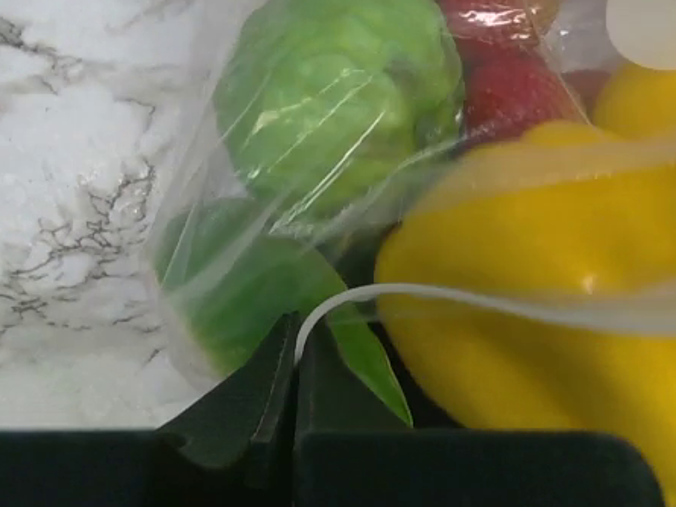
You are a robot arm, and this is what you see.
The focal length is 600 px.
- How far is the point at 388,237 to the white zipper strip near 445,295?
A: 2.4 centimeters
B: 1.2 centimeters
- A
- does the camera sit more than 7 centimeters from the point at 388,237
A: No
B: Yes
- B
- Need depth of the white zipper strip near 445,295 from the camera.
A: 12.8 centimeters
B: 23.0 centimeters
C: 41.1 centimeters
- A
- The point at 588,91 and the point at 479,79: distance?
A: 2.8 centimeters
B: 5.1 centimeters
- A
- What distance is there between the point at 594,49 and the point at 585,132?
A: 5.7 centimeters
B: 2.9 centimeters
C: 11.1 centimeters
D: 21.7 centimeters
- B
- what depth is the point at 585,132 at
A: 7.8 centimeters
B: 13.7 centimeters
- B
